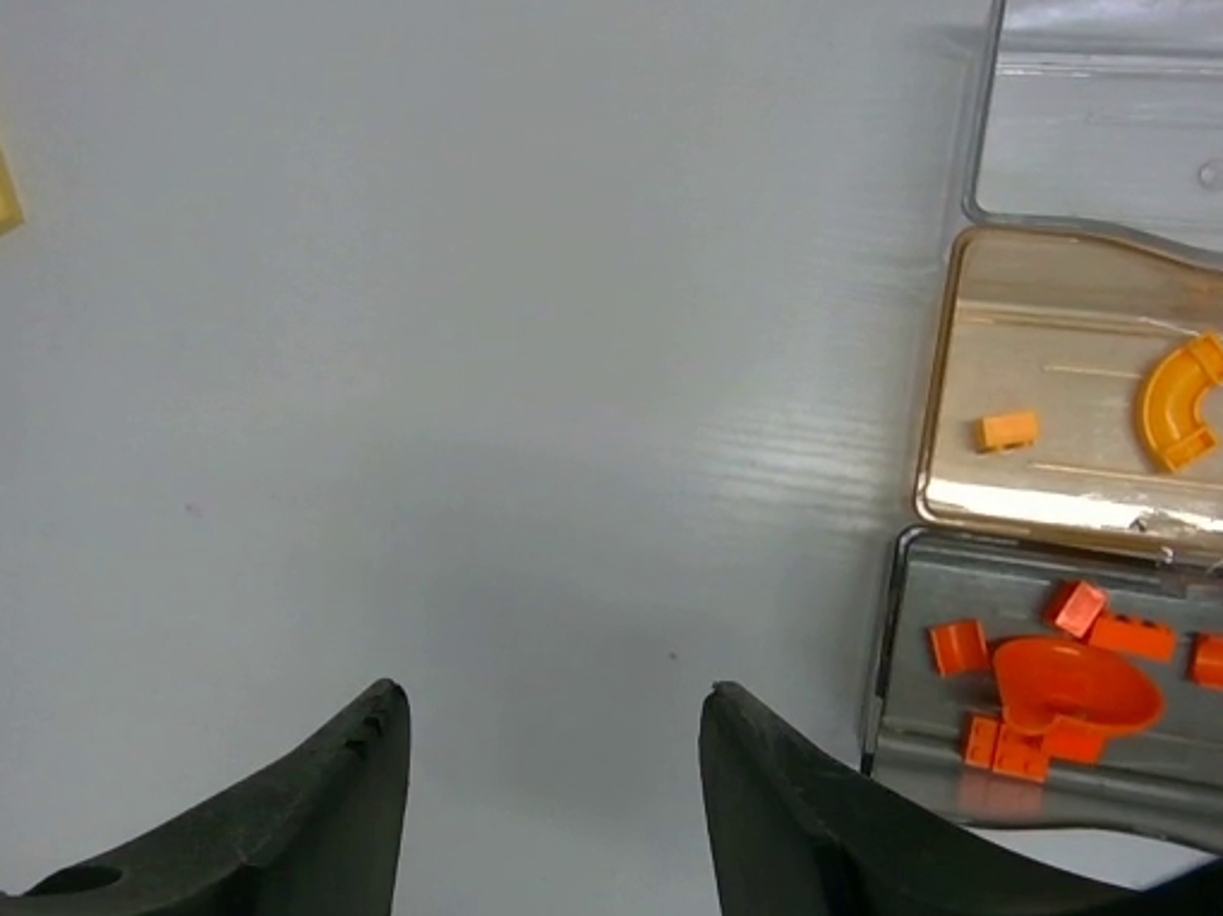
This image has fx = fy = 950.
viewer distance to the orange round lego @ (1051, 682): 0.286 m
